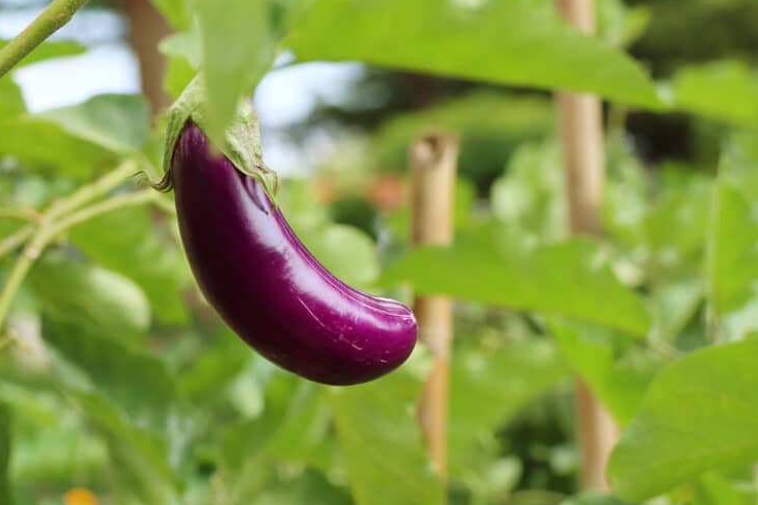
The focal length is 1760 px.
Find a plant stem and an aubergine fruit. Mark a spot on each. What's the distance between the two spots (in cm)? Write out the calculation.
Plant stem: at (5, 61), depth ≈ 63.7 cm
Aubergine fruit: at (278, 277), depth ≈ 66.8 cm
Gap across the image ≈ 12.5 cm
Depth gap = 66.8 - 63.7 = 3.1 cm
Distance = √(gap across the image² + depth gap²) = √(12.5² + 3.1²) = 12.9 cm
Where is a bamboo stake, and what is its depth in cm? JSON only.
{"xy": [580, 152], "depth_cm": 170.9}
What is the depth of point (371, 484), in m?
1.100
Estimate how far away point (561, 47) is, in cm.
110.2
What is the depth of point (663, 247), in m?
2.040
